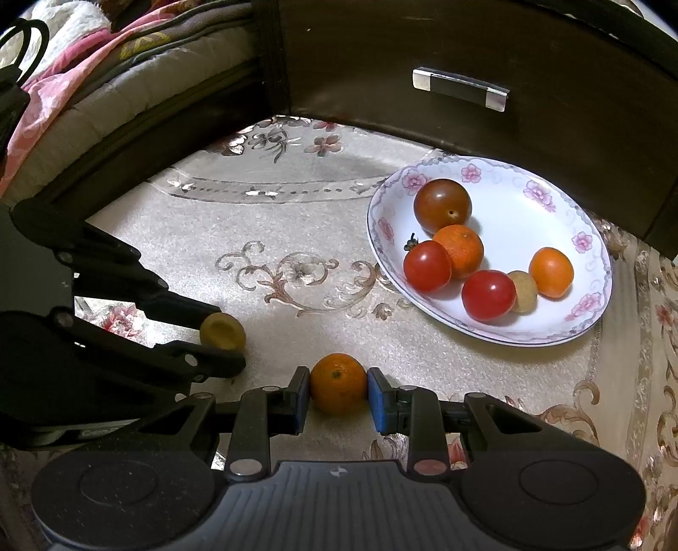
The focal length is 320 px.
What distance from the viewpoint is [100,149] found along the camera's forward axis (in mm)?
235

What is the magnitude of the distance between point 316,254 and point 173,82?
11.13 inches

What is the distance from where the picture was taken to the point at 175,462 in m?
0.052

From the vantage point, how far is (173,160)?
0.314 meters

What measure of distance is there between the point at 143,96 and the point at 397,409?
0.376 m

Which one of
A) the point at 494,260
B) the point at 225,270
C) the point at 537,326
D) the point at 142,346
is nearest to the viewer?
the point at 142,346

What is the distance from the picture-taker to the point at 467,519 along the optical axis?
40 mm

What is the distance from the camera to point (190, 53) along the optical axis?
0.253 m

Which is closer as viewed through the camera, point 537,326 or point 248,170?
point 537,326

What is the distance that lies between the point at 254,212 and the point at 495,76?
0.814ft

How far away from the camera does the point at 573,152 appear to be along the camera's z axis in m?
0.200

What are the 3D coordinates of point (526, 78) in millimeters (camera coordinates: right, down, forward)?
(156, -185, 181)

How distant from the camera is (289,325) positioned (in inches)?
7.67

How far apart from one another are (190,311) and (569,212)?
0.281 metres

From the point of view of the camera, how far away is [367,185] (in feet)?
0.882

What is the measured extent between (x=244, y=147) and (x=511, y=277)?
0.316 m

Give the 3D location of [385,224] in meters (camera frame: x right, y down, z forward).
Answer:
(0.030, -0.050, 0.207)

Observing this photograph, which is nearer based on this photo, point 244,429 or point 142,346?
point 244,429

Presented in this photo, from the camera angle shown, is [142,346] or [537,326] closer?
[142,346]

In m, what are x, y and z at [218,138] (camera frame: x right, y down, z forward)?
(-0.160, -0.208, 0.348)

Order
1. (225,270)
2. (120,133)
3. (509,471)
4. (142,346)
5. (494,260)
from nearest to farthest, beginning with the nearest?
(509,471) → (142,346) → (494,260) → (225,270) → (120,133)

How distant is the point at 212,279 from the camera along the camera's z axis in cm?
22.0

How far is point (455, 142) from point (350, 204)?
133mm
